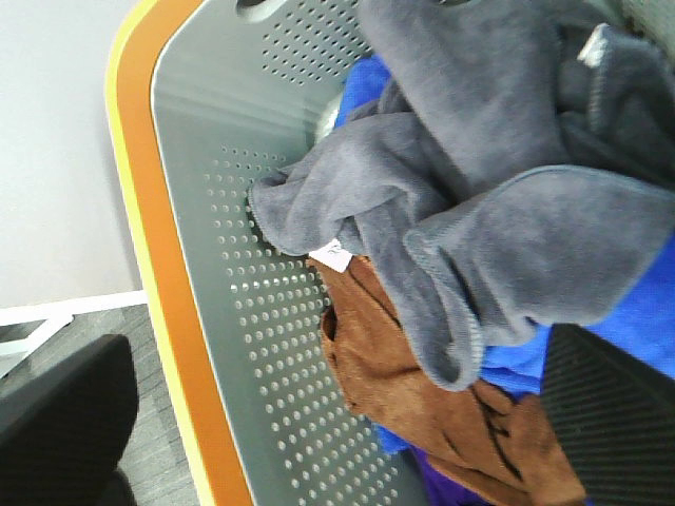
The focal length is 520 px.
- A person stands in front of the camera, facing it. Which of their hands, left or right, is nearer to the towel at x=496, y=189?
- left
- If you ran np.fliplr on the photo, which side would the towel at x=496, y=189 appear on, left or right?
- left
